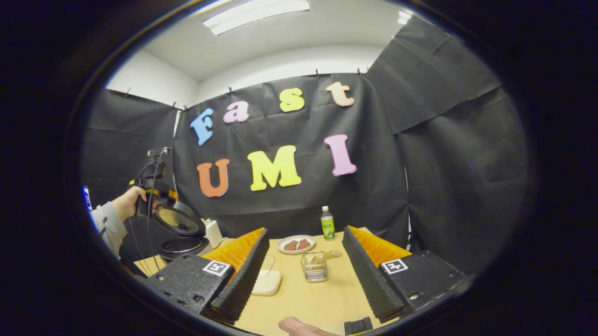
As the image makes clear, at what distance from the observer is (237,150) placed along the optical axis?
1.03 meters

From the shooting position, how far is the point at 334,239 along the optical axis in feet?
2.25

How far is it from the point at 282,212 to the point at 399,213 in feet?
2.76

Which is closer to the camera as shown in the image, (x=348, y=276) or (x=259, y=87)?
(x=348, y=276)

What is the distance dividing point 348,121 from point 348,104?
18.9 centimetres

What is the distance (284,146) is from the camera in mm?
1033

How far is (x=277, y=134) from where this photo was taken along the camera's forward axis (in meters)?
1.04

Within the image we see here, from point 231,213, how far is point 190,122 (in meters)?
1.02

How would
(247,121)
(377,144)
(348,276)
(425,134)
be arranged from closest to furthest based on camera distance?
(348,276)
(425,134)
(377,144)
(247,121)

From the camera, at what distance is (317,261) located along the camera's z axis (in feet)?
1.23

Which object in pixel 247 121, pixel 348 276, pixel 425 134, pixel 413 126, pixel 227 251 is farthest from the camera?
pixel 247 121

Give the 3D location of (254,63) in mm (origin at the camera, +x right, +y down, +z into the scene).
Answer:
(-699, -1878, 1655)

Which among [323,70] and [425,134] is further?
[323,70]

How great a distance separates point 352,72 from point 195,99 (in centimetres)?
234.5

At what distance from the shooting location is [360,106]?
0.97m

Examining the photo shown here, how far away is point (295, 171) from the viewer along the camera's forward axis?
99.3cm

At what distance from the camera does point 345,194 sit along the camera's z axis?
0.95 meters

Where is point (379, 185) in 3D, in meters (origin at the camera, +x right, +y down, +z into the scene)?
(0.546, 0.113, 0.925)

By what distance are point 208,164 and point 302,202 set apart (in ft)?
2.58

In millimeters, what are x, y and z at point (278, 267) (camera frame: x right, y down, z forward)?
(-85, 428, 472)

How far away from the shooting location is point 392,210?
2.912 feet

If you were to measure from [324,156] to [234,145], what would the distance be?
66.4cm

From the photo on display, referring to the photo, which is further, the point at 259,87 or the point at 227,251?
the point at 259,87
